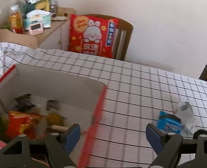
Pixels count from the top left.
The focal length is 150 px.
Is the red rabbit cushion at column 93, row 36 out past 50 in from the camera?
No.
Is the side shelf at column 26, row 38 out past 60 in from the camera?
No.
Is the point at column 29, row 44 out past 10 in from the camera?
Yes.
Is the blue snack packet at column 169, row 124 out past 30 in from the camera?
No.
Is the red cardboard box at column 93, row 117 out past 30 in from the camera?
No.
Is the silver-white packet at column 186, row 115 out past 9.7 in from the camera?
Yes.
